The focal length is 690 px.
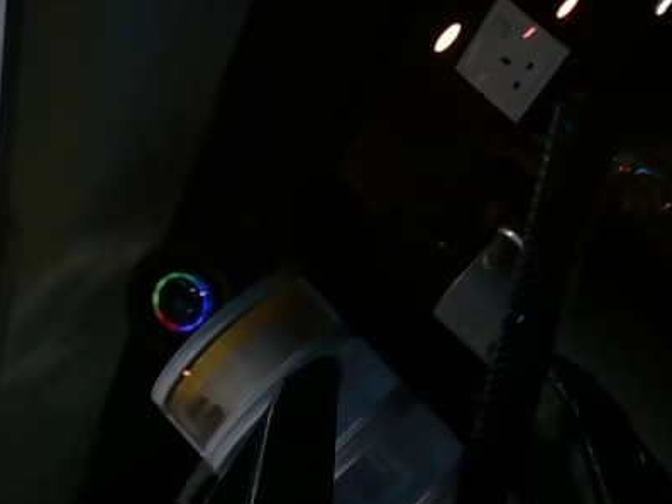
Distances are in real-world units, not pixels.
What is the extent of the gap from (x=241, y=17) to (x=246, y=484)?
631 millimetres

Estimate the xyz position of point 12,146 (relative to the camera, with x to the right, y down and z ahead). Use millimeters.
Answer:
(-234, -76, 506)

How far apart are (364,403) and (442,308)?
133 millimetres

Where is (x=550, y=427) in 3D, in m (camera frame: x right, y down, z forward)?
(0.027, 0.022, 0.082)

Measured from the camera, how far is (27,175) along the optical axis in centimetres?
54.2

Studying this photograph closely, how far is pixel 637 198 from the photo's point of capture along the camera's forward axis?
0.508 meters

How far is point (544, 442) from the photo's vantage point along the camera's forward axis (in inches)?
3.22

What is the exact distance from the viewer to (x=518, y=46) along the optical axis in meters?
0.603

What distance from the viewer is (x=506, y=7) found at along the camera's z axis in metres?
0.597

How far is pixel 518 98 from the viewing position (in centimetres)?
62.1

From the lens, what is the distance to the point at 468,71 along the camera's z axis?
646 mm

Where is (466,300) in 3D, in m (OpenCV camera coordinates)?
(0.111, 0.041, 0.571)

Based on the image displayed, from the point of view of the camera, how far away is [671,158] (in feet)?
1.592

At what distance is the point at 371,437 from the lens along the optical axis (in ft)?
2.106

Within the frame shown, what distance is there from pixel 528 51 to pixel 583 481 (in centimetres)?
58.0
